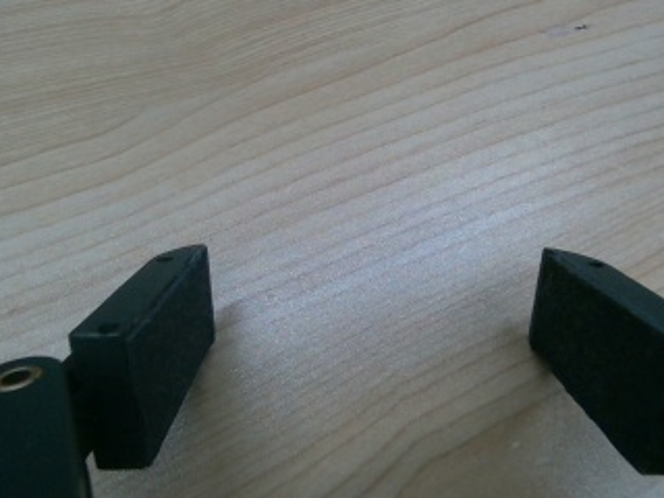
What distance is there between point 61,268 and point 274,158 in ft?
0.247

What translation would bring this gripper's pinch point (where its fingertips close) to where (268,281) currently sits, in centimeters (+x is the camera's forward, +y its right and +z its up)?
(2.4, -2.8, -0.2)

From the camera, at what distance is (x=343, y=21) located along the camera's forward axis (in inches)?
7.44

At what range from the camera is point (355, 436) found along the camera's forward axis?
0.126 meters

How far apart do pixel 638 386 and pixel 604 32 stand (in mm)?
190

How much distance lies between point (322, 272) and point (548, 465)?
8.5 centimetres

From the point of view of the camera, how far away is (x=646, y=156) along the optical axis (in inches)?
6.84

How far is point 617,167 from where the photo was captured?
17.1 centimetres

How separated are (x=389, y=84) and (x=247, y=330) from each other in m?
0.110

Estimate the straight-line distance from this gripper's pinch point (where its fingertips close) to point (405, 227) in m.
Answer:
0.045

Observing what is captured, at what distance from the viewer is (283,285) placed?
0.138 metres

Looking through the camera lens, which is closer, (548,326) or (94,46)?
(548,326)

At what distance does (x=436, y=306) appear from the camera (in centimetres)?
14.3

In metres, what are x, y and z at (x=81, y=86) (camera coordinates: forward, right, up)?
(0.162, -0.091, 0.059)

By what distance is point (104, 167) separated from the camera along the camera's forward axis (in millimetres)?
149

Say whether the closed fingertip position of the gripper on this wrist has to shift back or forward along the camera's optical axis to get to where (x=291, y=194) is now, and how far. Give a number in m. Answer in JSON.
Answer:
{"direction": "forward", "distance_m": 0.040}

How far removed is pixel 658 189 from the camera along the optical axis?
168mm

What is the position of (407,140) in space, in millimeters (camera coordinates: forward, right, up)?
(167, 28, 40)

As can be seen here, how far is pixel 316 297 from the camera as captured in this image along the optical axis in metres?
0.141

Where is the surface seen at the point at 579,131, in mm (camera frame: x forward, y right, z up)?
(176, 97, 46)

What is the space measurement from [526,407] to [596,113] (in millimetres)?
123

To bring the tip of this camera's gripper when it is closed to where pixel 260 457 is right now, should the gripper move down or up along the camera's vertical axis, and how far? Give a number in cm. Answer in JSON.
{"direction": "down", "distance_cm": 4.7}

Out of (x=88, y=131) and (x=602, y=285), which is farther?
(x=88, y=131)

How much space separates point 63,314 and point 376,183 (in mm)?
106

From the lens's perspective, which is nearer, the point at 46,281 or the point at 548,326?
the point at 548,326
